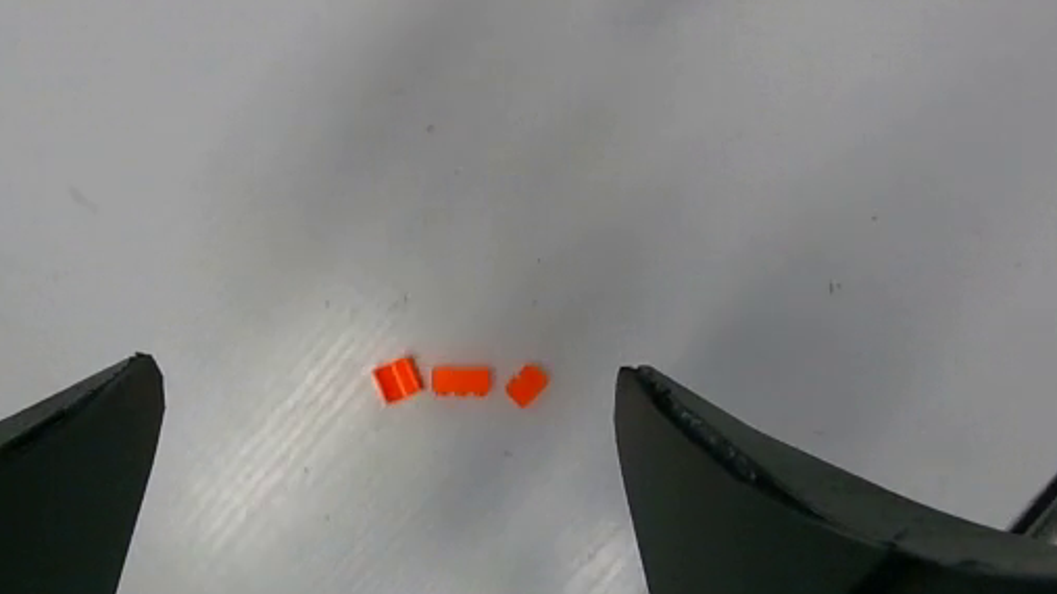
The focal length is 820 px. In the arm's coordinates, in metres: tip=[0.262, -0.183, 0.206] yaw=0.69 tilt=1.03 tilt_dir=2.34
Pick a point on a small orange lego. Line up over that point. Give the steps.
Small orange lego: at (530, 380)
Going straight down, the gripper lands at: (467, 389)
Error right in the image ≈ 0.026 m
Error up in the image ≈ 0.003 m
Image right, in the arm's axes = (cos(yaw), sin(yaw)) = (cos(0.69), sin(0.69)) = (0.771, 0.637)
Image up, in the arm's axes = (-sin(yaw), cos(yaw)) = (-0.637, 0.771)
Move = error right * image right + error up * image up = 0.026 * (0.771, 0.637) + 0.003 * (-0.637, 0.771) = (0.018, 0.019) m
New position = tip + move = (0.262, -0.183) + (0.018, 0.019) = (0.280, -0.164) m
Distance to move = sqrt(0.018^2 + 0.019^2) = 0.026 m
Lined up before the move (within 0.02 m)? 0.026 >= 0.02, so no
